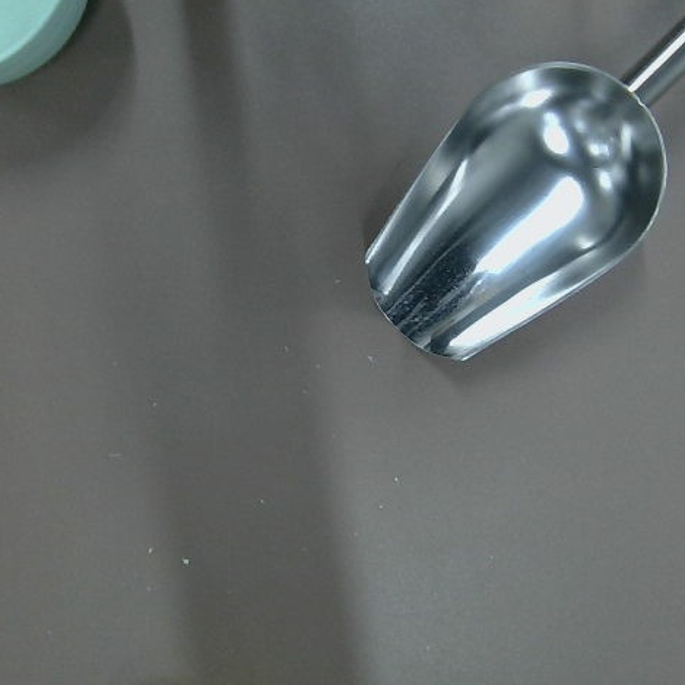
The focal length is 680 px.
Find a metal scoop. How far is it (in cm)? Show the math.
Pixel: (517, 209)
Edge pixels: (492, 85), (655, 214)
Size in pixels = sqrt((655 - 492)^2 + (214 - 85)^2) = 208 px
Actual size: about 9.2 cm
Depth = focal length * actual size / size in pixels = 680 * 9.2 / 208 = 30.1 cm
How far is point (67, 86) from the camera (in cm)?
35.7
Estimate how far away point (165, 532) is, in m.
0.353
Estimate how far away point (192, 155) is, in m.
0.353
